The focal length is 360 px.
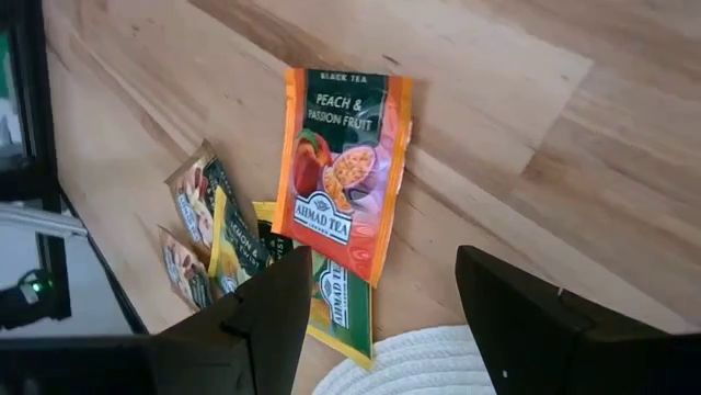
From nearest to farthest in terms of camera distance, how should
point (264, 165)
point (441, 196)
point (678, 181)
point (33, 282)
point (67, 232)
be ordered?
point (678, 181)
point (441, 196)
point (264, 165)
point (67, 232)
point (33, 282)

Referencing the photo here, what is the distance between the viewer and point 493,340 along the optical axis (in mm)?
83

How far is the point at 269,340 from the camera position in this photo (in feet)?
0.222

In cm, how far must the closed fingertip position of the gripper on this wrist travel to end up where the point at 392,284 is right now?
3.7

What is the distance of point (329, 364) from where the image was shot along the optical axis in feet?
0.581

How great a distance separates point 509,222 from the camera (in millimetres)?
108

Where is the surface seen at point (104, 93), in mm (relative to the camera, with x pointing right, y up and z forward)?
(-227, 92, 314)

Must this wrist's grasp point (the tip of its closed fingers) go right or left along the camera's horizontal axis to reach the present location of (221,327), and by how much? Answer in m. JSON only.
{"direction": "left", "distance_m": 0.033}

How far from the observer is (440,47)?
111 millimetres

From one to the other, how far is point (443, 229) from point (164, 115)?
0.216 m

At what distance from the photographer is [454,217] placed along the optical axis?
0.119m

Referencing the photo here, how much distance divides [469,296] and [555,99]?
5.7 cm

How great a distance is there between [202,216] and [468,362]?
0.575 ft

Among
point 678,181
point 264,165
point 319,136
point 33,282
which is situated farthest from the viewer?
point 33,282

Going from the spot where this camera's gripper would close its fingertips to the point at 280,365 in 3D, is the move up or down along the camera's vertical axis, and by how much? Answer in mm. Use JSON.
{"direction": "down", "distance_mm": 17}

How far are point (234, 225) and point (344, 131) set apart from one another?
0.092m

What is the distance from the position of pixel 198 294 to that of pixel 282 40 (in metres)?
0.183

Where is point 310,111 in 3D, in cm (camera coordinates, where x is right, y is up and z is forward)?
(-2.0, 3.6, 14.9)

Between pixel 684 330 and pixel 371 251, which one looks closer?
pixel 684 330

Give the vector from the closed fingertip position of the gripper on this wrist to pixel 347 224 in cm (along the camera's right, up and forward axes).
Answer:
(-1.4, 0.8, 3.1)

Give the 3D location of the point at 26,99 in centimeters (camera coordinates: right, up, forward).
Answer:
(-40.1, 11.8, 42.5)

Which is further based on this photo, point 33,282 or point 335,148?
point 33,282

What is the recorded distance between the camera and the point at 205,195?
0.709 feet

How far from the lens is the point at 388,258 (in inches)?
5.57

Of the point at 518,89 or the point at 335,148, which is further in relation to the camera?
the point at 335,148

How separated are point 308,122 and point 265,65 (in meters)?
0.041

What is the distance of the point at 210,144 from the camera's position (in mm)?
212
